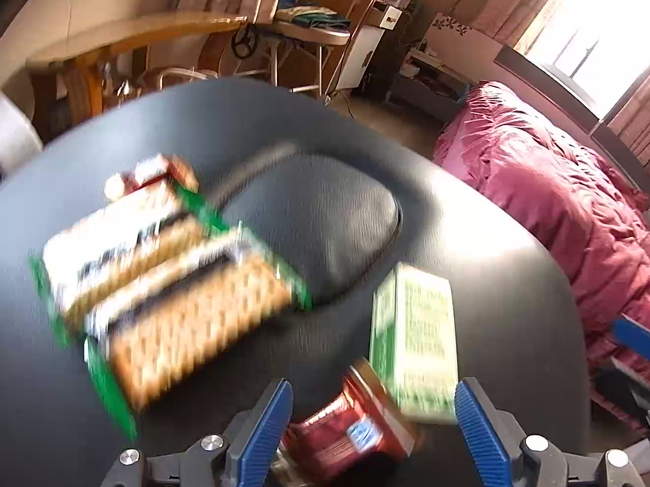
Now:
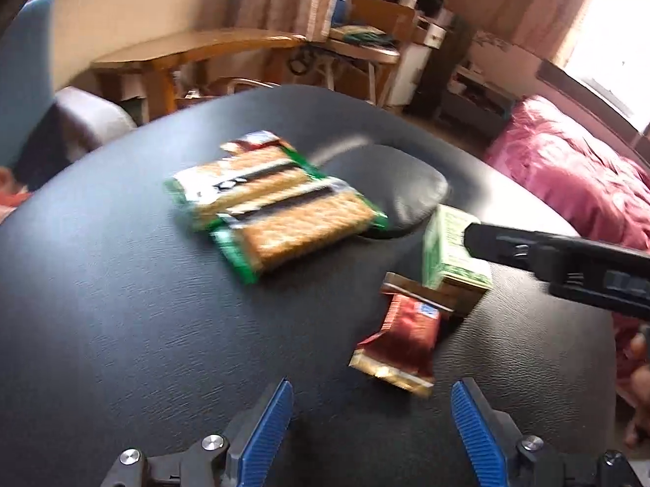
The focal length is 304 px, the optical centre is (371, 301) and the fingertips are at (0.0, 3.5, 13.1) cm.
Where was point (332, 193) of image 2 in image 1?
[231, 264]
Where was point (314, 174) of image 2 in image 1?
[214, 223]
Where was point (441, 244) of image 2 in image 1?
[396, 340]
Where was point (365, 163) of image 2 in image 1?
[288, 190]
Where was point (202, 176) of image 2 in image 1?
[67, 251]
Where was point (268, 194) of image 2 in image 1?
[145, 275]
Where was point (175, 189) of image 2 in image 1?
[39, 277]
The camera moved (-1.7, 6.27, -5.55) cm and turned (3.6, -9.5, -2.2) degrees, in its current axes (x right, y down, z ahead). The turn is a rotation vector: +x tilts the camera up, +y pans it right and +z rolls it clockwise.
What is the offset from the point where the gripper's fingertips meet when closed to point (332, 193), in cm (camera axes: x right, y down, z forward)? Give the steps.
Match in image 1: (231, 264)
Lens distortion: small
With the camera's turn undone = (231, 264) rotated by (-3.6, 9.5, 2.2) degrees = (290, 281)
Disparity in y = 281 - 193 = 88 px
Pixels from centre = 281 - 301 = -20 px
Depth = (focal length * move down - pixels from centre * move ahead) / disparity = (304 * 6.27 - (-20) * (-5.55)) / 88 = (1906.08 - 111) / 88 = 1795.08 / 88 = 20.4 cm
Right of the camera: about -2.7 cm
Down from the camera: about -7.7 cm
From the fingertips = (right, down, depth) - fingertips = (-2.7, -7.7, 20.4) - (0.0, 3.5, 13.1) = (-2.7, -11.2, 7.3) cm
Would closing now pinch that exact spot? no
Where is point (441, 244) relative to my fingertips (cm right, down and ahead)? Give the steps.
Match in image 1: (396, 340)
Lens distortion: small
With the camera's turn undone = (396, 340) rotated by (-3.6, 9.5, 2.2) degrees = (446, 363)
Disparity in y = 363 - 244 = 119 px
Pixels from centre = 363 - 301 = 62 px
Depth = (focal length * move down - pixels from centre * move ahead) / disparity = (304 * 6.27 - 62 * (-5.55)) / 119 = (1906.08 - (-344.1)) / 119 = 2250.18 / 119 = 18.9 cm
Right of the camera: about 4.5 cm
Down from the camera: about -3.7 cm
From the fingertips = (right, down, depth) - fingertips = (4.5, -3.7, 18.9) - (0.0, 3.5, 13.1) = (4.5, -7.2, 5.8) cm
Would closing now pinch that exact spot? no
